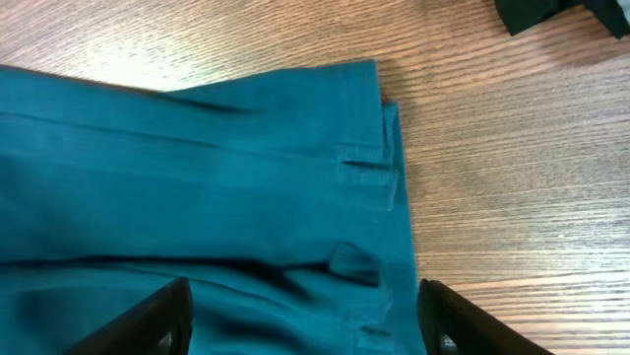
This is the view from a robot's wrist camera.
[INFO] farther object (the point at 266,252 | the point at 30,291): point at 30,291
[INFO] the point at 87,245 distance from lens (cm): 26.5
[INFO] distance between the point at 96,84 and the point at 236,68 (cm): 11.4
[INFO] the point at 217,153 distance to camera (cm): 21.9
